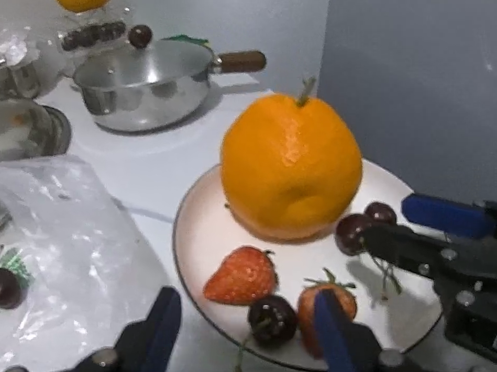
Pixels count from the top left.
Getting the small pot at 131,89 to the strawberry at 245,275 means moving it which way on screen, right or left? right
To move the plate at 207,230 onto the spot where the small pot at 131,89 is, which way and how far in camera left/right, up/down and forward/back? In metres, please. left by 0.08, up by 0.13 and forward by 0.06
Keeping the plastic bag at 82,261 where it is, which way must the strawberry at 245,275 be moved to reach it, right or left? left
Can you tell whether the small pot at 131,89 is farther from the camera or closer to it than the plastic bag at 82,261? farther
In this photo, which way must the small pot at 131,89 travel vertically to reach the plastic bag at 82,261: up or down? down
